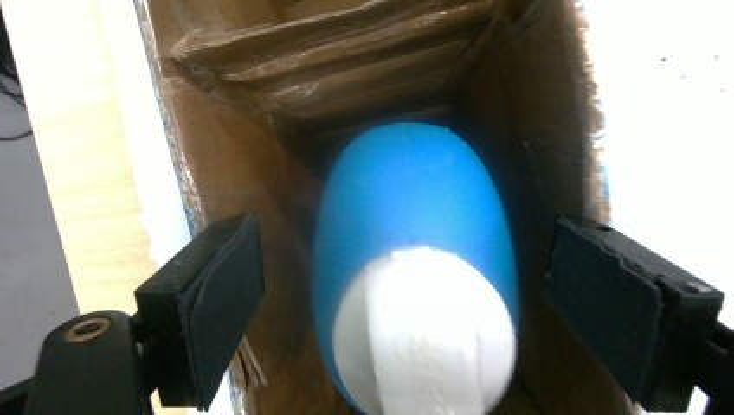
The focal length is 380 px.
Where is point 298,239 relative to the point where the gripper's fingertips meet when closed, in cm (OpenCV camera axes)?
(-4.0, 0.7, 5.2)

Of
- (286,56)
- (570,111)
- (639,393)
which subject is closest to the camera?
(639,393)

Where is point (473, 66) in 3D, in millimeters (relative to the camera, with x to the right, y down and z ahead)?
(47, -61, 163)

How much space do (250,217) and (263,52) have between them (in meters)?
0.054

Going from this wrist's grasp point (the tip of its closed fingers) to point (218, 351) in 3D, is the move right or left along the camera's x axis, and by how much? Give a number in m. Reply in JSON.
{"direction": "left", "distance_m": 0.039}

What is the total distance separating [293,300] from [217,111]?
0.074 m

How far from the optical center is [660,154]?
24.5 cm

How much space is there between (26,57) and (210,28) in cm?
27.8

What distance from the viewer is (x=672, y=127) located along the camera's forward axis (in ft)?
0.800

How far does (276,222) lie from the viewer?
0.144 m

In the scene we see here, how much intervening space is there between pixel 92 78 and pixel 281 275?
0.258 metres

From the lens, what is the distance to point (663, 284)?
0.062 meters

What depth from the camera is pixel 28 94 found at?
0.288 metres

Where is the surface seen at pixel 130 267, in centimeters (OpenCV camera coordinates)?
(-18.0, 4.6, 28.5)

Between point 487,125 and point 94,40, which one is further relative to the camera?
point 94,40

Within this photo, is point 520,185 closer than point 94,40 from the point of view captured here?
Yes

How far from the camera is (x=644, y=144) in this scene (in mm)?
245

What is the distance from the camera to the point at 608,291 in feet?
0.235

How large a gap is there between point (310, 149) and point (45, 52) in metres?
0.242

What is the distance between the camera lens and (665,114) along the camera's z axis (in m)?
0.244

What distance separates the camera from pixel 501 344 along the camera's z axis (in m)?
0.064

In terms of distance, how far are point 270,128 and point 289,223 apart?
0.137 feet

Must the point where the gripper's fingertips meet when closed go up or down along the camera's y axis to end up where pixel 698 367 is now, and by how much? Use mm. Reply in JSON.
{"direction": "down", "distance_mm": 20}

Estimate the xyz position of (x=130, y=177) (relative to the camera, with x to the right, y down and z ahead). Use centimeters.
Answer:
(-17.8, -2.3, 28.2)

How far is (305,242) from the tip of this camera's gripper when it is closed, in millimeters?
71

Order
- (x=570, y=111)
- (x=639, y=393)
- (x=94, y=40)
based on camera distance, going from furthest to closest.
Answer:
(x=94, y=40) > (x=570, y=111) > (x=639, y=393)

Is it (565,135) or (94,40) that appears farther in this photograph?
(94,40)
